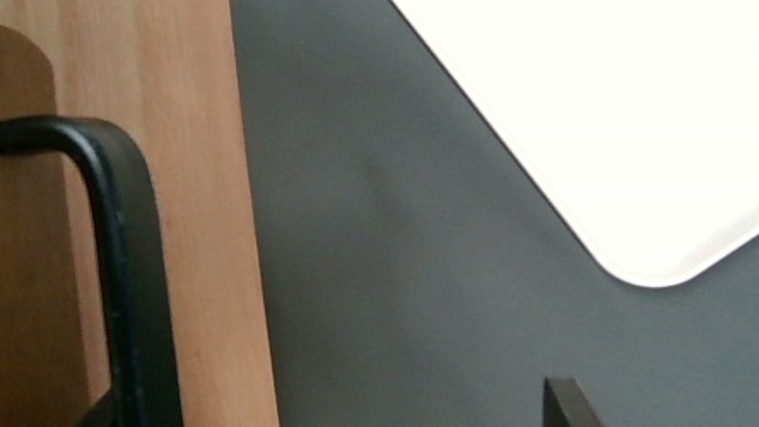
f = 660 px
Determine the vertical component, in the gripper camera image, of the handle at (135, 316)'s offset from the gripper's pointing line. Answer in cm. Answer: Up by 3 centimetres.
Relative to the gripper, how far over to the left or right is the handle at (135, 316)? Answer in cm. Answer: Left by 4 centimetres.
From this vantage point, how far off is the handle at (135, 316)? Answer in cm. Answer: 12 centimetres.
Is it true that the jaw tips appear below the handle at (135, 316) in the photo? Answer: Yes.
